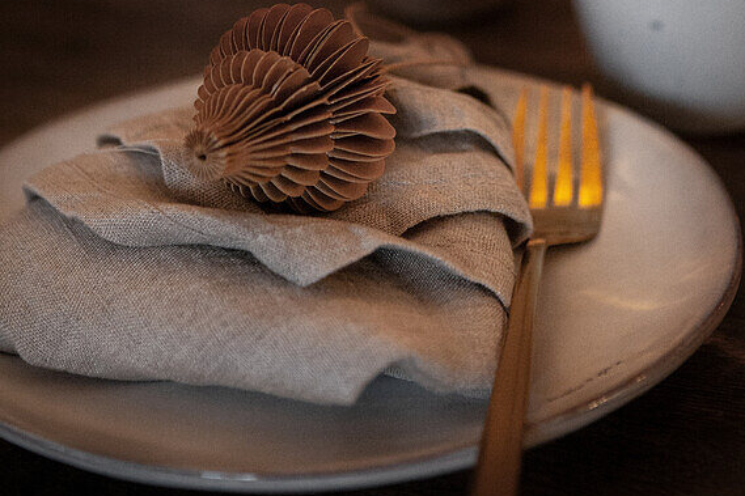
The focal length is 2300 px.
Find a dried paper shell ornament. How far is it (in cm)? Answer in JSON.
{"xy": [292, 110], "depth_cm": 61.9}
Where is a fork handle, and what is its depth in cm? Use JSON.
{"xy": [502, 442], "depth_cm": 55.8}
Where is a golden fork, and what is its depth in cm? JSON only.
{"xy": [513, 354], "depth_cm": 59.1}
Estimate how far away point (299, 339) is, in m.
0.580
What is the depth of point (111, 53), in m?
0.810
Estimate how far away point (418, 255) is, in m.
0.614
